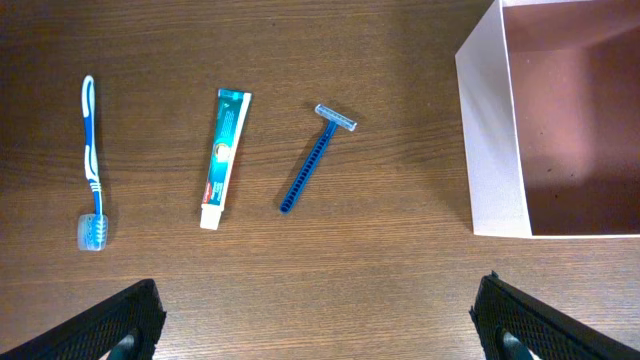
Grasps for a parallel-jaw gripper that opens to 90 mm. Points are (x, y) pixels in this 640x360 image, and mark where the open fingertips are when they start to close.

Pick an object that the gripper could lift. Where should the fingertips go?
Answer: [[206, 156], [248, 157]]

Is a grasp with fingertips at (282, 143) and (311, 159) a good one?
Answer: No

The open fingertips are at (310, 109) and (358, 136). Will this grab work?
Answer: Yes

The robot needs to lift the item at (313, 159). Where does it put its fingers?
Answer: [[282, 157], [345, 164]]

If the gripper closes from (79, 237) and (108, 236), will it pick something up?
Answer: No

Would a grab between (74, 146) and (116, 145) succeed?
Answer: Yes

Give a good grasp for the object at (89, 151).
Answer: [[81, 164], [110, 161]]

